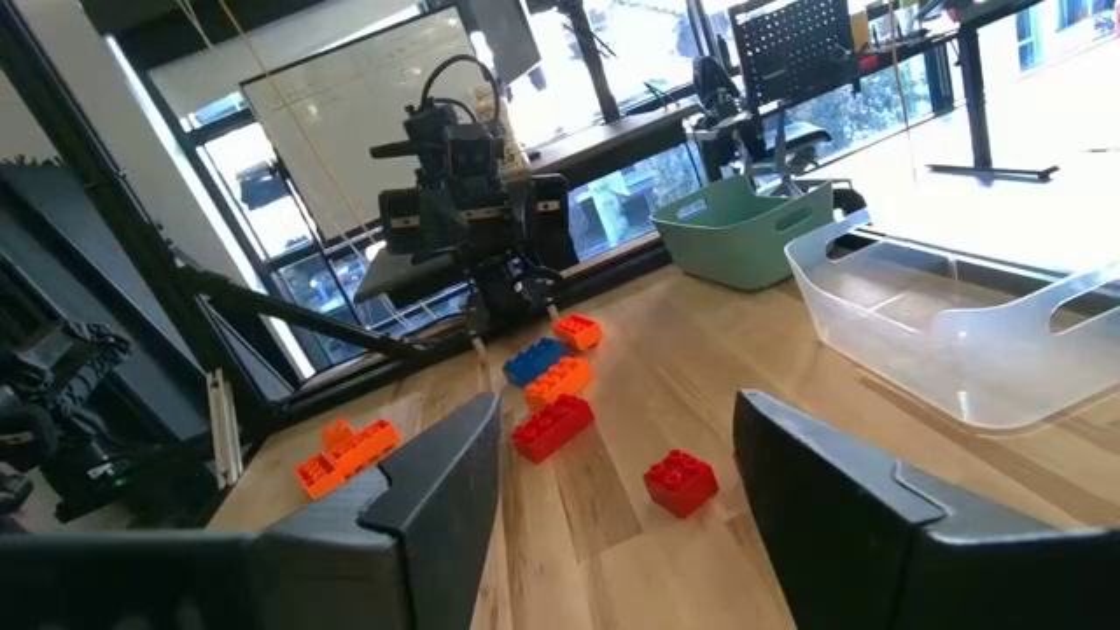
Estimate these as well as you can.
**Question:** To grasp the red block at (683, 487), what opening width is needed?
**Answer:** 0.039 metres

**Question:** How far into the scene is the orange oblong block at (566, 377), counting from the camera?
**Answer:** 0.534 metres

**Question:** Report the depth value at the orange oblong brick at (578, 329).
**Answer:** 0.616 metres

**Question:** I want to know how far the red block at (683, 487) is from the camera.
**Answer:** 0.338 metres

